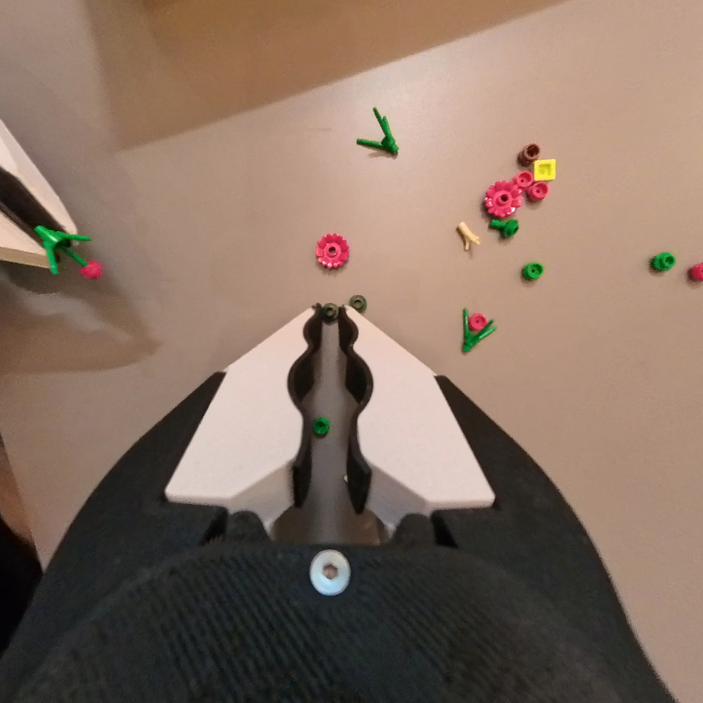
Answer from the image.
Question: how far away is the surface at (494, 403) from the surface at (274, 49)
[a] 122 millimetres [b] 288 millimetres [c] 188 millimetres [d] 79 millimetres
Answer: c

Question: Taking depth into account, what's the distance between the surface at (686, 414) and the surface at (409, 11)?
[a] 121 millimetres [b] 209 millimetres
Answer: b

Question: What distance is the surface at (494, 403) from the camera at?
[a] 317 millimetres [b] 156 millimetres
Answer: b

